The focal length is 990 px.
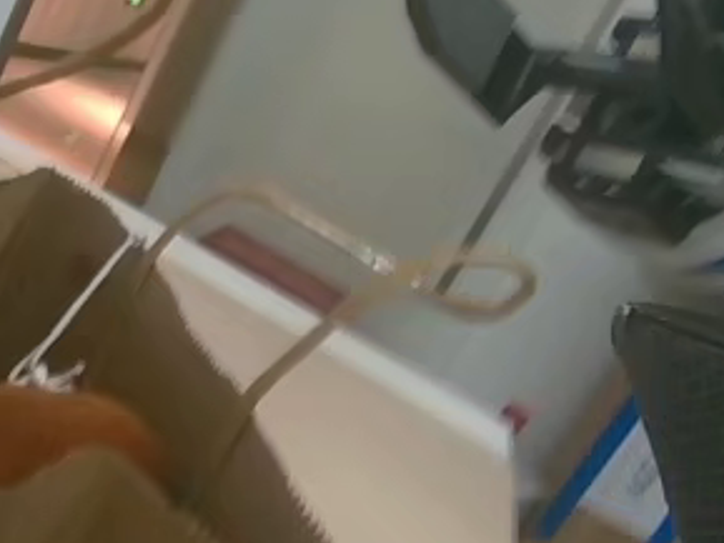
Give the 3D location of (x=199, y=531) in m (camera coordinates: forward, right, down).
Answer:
(0.143, -0.024, 0.038)

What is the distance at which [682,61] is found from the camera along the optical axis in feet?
0.90

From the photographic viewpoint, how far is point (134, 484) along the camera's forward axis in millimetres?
138

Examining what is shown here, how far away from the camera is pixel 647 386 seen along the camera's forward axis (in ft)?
0.35

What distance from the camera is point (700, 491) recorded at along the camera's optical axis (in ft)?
0.31

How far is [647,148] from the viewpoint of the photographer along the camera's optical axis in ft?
0.96

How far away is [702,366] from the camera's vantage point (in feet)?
0.31

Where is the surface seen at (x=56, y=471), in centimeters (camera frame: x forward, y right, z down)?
(13.4, -4.3, 2.8)

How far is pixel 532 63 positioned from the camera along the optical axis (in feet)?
0.99

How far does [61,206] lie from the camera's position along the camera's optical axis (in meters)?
0.28

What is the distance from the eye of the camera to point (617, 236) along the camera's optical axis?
305 mm
